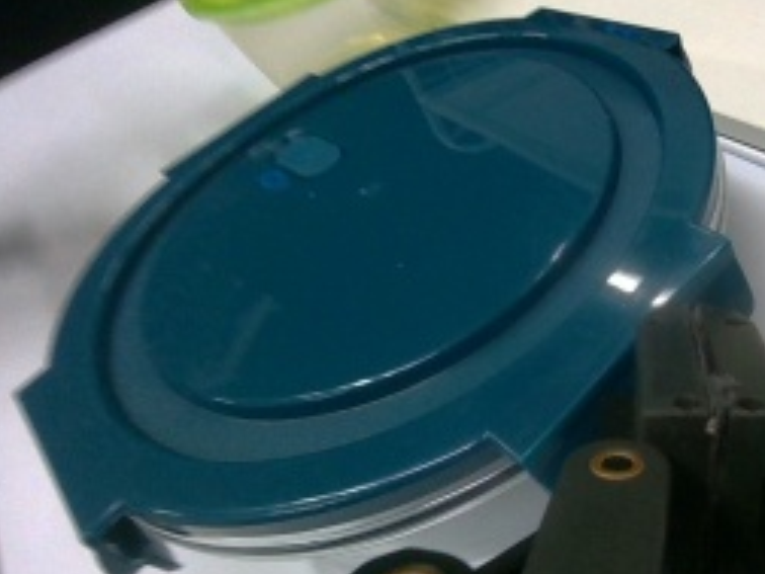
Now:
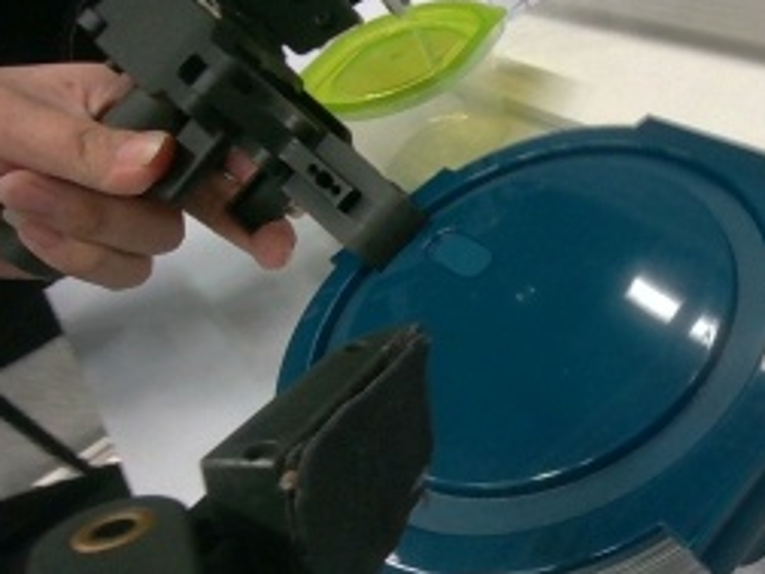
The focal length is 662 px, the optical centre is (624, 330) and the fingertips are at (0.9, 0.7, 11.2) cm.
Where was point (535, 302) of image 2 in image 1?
[380, 197]
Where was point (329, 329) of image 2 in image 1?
[148, 238]
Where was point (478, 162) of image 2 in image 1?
[349, 63]
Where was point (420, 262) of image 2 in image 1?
[261, 164]
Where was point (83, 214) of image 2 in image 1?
out of view
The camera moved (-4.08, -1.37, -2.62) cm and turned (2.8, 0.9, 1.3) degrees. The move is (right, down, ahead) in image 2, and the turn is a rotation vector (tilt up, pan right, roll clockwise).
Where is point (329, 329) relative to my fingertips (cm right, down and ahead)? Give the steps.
Match in image 1: (148, 238)
Lens distortion: small
Corrected for the turn = (148, 238) rotated by (-2.8, -0.9, -1.3) degrees = (133, 281)
Shift in x = 133 - 329 = -196 px
Pixels from centre = 133 - 624 = -491 px
Depth = (focal length * move right - pixels from centre * move ahead) / shift = (662 * (-4.08) - (-491) * (-2.62)) / (-196) = (-2700.96 - 1286.42) / (-196) = -3987.38 / (-196) = 20.3 cm
Right of the camera = (x - centre x) * depth / focal length = (329 - 624) * 20.3 / 662 = -9.0 cm
Down from the camera = (y - centre y) * depth / focal length = (329 - 330) * 20.3 / 662 = 0.0 cm
From the fingertips = (right, down, depth) - fingertips = (-9.0, 0.0, 20.3) - (0.9, 0.7, 11.2) = (-9.9, -0.7, 9.1) cm
Between the fingers? no
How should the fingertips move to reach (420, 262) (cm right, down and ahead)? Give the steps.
Match in image 1: (261, 164)
Lens distortion: small
Corrected for the turn = (261, 164) rotated by (-2.8, -0.9, -1.3) degrees = (248, 205)
Shift in x = 248 - 420 = -172 px
Pixels from centre = 248 - 624 = -376 px
Depth = (focal length * move right - pixels from centre * move ahead) / shift = (662 * (-4.08) - (-376) * (-2.62)) / (-172) = (-2700.96 - 985.12) / (-172) = -3686.08 / (-172) = 21.4 cm
Right of the camera = (x - centre x) * depth / focal length = (420 - 624) * 21.4 / 662 = -6.6 cm
Down from the camera = (y - centre y) * depth / focal length = (262 - 330) * 21.4 / 662 = -2.2 cm
From the fingertips = (right, down, depth) - fingertips = (-6.6, -2.2, 21.4) - (0.9, 0.7, 11.2) = (-7.5, -2.9, 10.2) cm
Between the fingers? no
